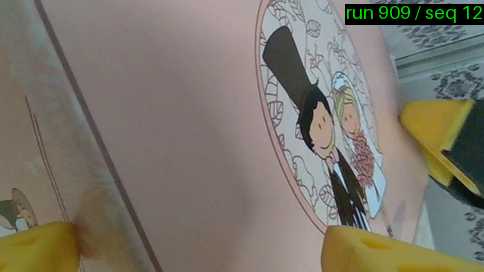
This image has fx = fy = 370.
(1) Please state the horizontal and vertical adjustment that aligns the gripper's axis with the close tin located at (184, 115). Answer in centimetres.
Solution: Relative to where the gripper currently aims, the close tin located at (184, 115) lies 0.4 centimeters to the left and 3.0 centimeters up.
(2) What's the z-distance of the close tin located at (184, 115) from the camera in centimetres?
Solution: In camera coordinates, the close tin located at (184, 115) has a depth of 9.3 centimeters.
